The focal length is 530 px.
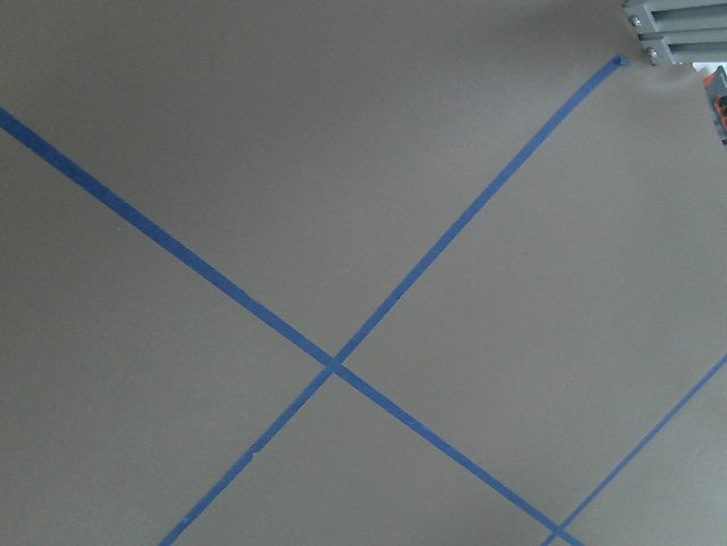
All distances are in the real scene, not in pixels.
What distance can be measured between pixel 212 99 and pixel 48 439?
0.901 feet

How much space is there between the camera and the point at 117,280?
36.7 cm

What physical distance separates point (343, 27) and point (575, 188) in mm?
246

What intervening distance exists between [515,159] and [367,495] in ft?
1.114

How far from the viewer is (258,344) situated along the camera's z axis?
1.376 feet

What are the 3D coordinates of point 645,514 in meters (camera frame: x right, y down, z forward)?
(0.366, 0.309, 0.683)

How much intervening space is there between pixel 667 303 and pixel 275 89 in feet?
1.502

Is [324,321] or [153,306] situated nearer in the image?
[153,306]

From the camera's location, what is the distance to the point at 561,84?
0.429 metres

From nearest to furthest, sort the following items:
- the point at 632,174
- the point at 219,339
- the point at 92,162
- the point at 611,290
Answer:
1. the point at 92,162
2. the point at 219,339
3. the point at 632,174
4. the point at 611,290

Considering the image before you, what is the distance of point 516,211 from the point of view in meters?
0.457

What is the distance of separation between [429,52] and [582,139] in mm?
162

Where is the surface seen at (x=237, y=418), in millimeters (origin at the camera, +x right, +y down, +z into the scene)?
(-104, 117, 435)

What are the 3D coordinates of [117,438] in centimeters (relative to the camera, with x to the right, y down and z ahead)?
(-19.0, 12.5, 40.6)

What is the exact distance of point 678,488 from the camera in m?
0.687

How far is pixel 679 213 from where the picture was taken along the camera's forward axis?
52.0 cm

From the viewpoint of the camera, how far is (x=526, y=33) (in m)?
0.404

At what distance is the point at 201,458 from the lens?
0.437m

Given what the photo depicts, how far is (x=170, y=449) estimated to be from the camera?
42.5 cm

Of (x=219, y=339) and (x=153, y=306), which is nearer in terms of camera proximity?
(x=153, y=306)

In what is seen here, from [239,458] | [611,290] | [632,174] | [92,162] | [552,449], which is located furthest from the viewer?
[552,449]

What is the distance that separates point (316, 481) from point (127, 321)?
227mm

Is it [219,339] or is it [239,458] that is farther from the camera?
[239,458]
